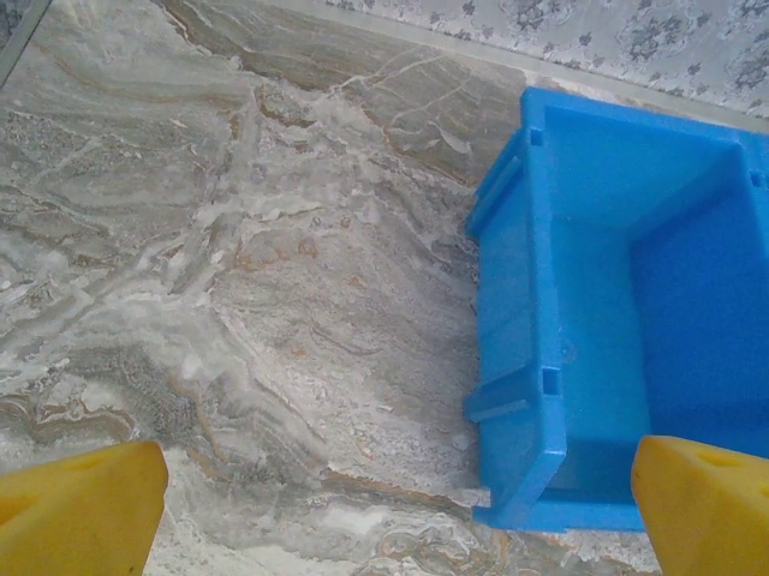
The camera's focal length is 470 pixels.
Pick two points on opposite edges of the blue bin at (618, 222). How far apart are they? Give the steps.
Real span: about 23.9 cm
Edge pixels: (617, 106), (617, 529)
Apparent span = 529 - 106 = 423 px
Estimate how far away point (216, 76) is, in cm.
37.0
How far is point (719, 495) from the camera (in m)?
0.069
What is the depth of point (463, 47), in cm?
44.3
